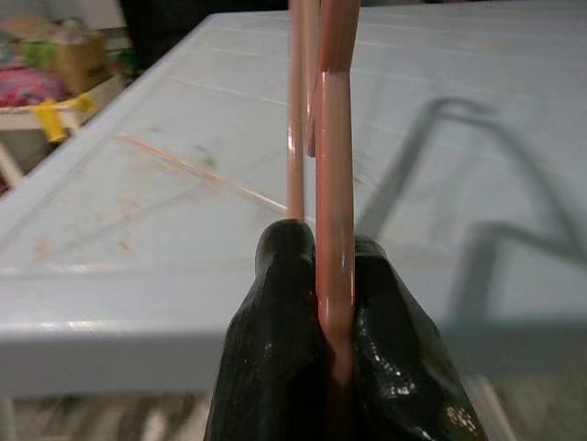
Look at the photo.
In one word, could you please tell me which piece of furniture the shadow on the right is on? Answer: Table
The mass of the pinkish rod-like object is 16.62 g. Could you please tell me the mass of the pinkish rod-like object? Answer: The mass of the pinkish rod-like object is 16.62 g.
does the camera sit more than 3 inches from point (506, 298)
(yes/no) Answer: Yes.
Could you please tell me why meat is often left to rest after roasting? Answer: Resting helps the meat keep more of its juices when it is sliced.
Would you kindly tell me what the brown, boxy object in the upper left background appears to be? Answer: It appears to be a cardboard box.
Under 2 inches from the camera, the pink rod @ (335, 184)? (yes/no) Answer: No.
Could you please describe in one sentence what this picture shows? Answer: A gripper with shiny black fingers holds a pinkish, rod-like object in front of a pale table, with some colourful clutter in the background at the upper left.
